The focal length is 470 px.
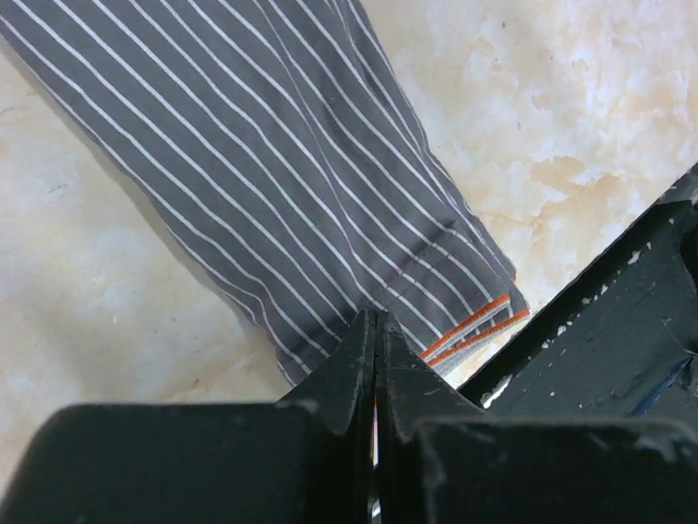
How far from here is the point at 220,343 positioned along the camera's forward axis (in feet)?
0.49

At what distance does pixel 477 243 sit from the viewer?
0.552ft

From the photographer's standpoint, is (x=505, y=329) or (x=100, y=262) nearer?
(x=100, y=262)

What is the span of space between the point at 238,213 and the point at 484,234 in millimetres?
89

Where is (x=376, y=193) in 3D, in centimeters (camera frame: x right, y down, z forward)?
(1.0, -2.3, 16.1)

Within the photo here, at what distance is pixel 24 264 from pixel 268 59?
9.1 cm

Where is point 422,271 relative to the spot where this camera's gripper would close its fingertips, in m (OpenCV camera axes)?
(0.017, -0.016, 0.015)

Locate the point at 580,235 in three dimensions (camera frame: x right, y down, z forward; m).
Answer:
(0.102, -0.012, 0.201)

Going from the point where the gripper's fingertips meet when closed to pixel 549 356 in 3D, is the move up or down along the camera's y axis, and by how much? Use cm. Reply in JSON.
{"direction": "down", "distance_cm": 2.0}

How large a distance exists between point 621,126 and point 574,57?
0.04m

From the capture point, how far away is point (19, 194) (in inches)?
5.09

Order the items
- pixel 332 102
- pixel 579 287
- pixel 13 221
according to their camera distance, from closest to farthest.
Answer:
pixel 13 221, pixel 332 102, pixel 579 287

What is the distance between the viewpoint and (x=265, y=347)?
154 millimetres

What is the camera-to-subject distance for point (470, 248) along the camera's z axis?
6.55 inches

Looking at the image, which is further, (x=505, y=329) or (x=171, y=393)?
(x=505, y=329)

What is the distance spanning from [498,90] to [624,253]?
0.10 metres

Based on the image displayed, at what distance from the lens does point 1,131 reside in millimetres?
127

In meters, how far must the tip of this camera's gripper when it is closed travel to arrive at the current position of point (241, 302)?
0.04

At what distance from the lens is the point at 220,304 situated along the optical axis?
14.8 cm

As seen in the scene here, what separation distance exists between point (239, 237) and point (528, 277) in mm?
118

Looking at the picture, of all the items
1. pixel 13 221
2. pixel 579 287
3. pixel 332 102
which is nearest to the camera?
pixel 13 221

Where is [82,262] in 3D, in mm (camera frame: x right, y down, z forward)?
(-74, 0, 135)

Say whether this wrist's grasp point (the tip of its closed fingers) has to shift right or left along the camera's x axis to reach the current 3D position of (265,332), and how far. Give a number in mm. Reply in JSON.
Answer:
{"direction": "left", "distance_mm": 35}

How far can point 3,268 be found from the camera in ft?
0.42

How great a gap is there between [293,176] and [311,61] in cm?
3.8

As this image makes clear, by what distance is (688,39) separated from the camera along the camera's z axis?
22.3 centimetres

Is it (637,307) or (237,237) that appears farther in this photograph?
(637,307)
